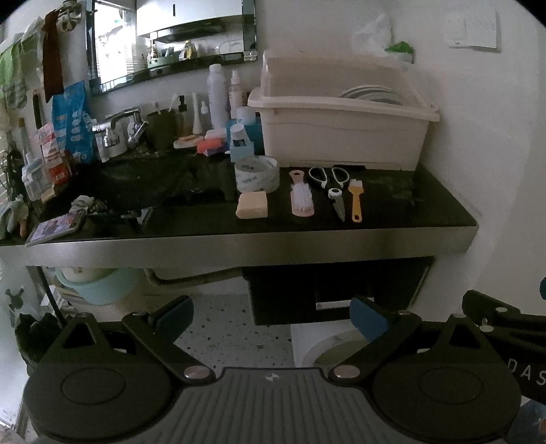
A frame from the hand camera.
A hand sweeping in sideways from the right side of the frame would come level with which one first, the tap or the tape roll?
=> The tape roll
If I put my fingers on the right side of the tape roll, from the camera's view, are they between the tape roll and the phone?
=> No
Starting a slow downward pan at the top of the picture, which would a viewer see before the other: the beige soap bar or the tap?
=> The tap
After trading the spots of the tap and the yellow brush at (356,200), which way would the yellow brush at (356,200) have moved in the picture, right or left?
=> Left
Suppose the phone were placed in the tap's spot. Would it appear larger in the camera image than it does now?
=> No
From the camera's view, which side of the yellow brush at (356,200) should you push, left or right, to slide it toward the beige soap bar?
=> Right
